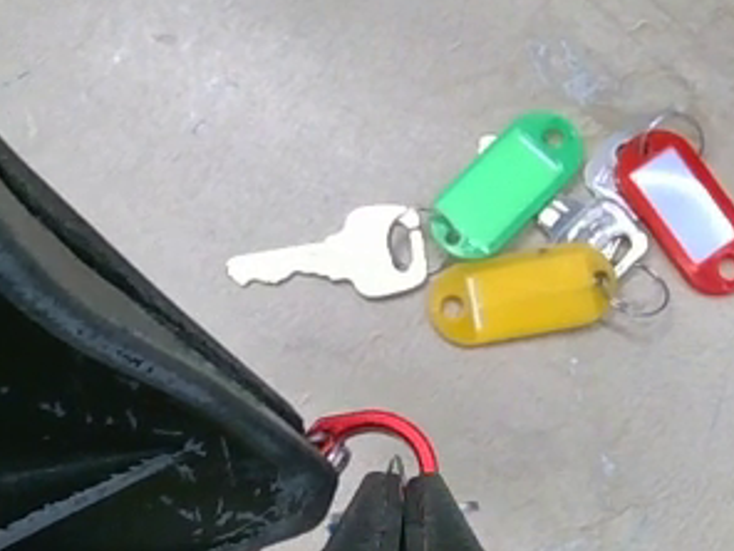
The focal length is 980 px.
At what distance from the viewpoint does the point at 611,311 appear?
0.256 m

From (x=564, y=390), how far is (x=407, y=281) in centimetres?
5.0

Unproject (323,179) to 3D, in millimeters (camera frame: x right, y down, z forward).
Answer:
(-12, -25, 272)

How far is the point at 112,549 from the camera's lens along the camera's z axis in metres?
0.124

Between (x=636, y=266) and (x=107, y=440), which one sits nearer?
(x=107, y=440)

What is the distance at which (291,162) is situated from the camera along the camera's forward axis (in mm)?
274

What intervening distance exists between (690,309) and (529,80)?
7.7 centimetres

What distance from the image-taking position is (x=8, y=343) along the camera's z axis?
3.91 inches

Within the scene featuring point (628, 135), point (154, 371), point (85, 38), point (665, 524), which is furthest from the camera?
point (85, 38)

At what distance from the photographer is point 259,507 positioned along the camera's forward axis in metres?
0.137

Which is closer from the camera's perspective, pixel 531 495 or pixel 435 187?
pixel 531 495

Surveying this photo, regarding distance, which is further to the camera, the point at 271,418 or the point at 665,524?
the point at 665,524

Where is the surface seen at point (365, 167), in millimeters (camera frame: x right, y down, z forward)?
(0, -29, 272)

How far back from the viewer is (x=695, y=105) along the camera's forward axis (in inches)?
10.60

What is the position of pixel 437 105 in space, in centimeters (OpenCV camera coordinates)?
(2.0, -4.6, 27.5)

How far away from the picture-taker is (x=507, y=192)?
10.29 inches

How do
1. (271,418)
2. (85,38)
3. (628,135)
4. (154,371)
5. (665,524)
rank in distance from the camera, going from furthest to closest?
1. (85,38)
2. (628,135)
3. (665,524)
4. (271,418)
5. (154,371)

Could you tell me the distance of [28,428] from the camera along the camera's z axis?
10.7 centimetres

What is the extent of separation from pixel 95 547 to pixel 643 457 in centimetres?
16.3

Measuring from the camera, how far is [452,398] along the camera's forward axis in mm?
253

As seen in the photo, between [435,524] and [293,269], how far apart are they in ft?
0.508

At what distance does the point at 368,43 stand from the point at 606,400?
11.9 centimetres

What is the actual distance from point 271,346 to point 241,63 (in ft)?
0.267
